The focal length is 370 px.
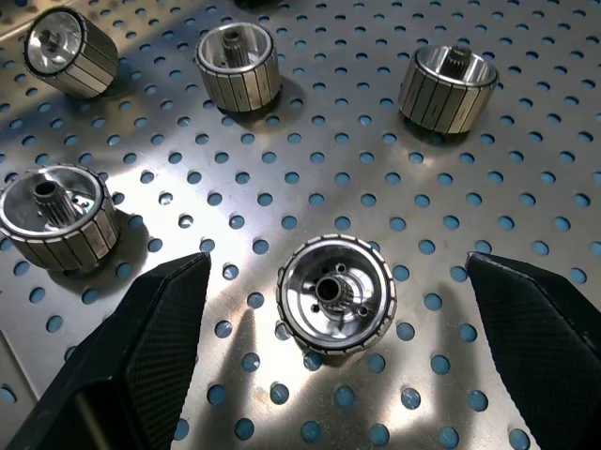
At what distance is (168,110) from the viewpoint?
179 millimetres

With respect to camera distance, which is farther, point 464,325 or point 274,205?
point 274,205

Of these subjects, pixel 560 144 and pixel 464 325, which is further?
pixel 560 144

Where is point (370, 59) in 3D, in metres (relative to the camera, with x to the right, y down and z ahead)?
(0.038, -0.085, 0.187)

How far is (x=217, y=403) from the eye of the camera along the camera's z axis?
120 millimetres

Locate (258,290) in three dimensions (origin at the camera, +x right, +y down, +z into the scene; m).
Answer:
(-0.013, 0.024, 0.136)

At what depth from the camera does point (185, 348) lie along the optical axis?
8.1 centimetres

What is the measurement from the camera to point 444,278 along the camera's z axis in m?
0.134

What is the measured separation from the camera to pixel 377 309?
0.110 meters

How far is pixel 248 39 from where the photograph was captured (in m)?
0.163

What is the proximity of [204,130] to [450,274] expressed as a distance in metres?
0.122

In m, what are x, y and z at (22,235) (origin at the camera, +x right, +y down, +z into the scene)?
(-0.090, 0.003, 0.121)

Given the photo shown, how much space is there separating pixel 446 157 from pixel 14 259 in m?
0.182

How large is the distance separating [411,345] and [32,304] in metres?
0.138

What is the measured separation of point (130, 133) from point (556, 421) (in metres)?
0.183

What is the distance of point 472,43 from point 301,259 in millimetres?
154

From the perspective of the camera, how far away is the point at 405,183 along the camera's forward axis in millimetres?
154

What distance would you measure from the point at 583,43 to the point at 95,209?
23.7 centimetres

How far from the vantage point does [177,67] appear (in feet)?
0.631

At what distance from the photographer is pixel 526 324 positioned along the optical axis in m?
0.076

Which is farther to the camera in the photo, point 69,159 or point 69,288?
point 69,159
